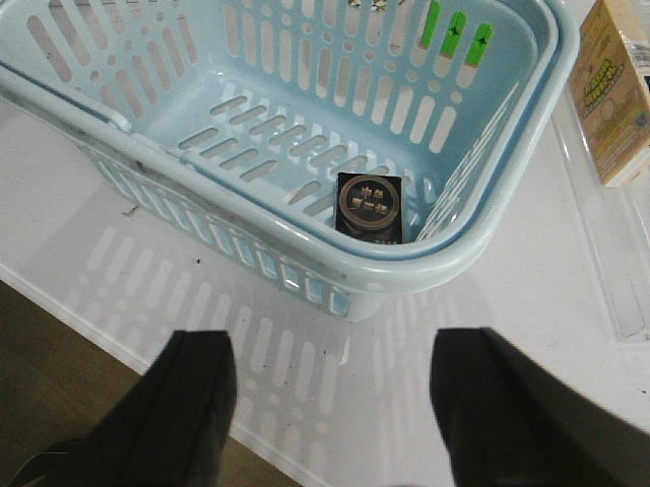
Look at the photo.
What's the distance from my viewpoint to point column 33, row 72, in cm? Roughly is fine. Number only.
26

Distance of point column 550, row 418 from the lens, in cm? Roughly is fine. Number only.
8

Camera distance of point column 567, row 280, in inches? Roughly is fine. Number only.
17

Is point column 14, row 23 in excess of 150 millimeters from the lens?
Yes.

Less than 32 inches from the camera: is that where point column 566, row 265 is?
Yes.

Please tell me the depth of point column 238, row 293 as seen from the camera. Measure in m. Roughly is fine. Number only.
0.40

